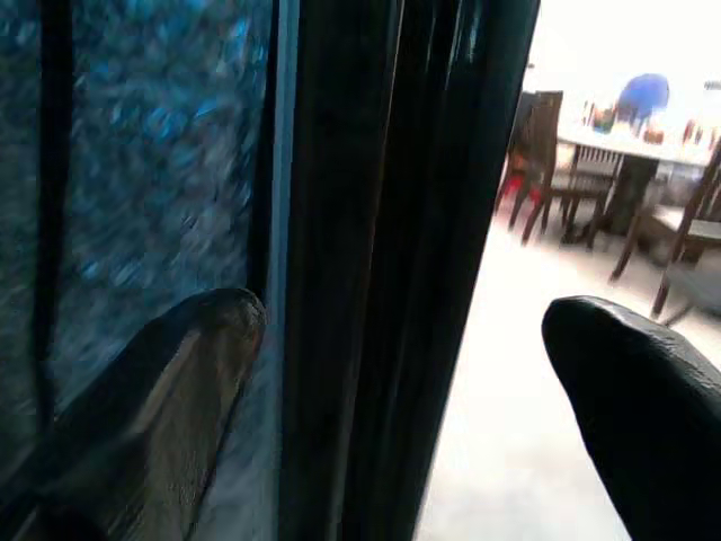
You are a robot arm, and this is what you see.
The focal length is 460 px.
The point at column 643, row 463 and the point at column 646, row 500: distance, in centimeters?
0.5 cm.
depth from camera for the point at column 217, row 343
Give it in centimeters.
7.8 cm.
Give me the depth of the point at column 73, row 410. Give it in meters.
0.060 m.
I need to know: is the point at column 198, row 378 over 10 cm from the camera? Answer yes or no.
No.
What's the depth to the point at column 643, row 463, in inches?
2.7 in.
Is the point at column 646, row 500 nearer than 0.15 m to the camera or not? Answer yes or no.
Yes.
